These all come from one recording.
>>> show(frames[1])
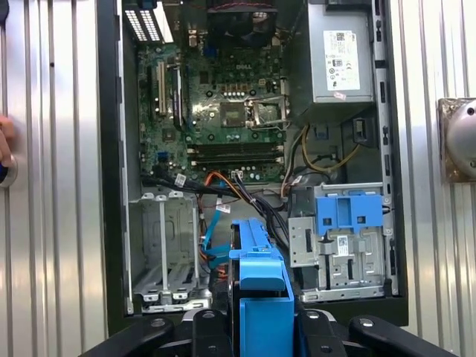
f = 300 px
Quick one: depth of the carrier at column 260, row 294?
11.7 cm
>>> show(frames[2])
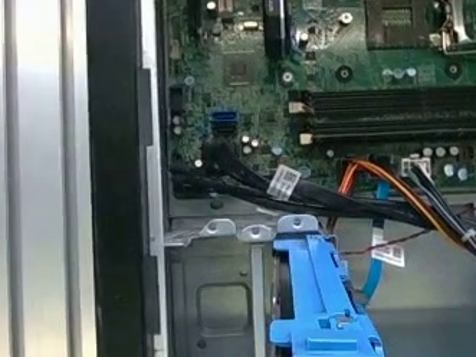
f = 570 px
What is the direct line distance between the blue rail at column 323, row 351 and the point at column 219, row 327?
28.2 cm
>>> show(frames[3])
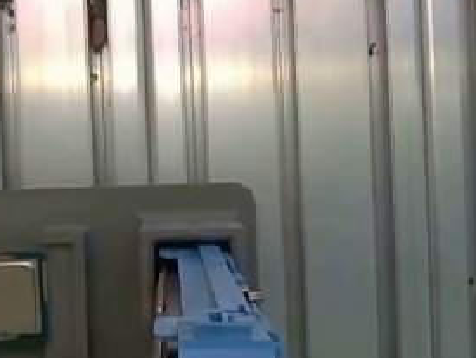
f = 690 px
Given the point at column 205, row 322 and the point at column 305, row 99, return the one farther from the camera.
The point at column 305, row 99
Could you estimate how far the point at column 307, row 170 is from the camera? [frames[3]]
30.1 cm
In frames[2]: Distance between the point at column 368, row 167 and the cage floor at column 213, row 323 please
15.2 cm
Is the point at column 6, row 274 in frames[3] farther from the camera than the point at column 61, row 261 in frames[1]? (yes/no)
No
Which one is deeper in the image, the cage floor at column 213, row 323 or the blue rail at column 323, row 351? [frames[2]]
The cage floor
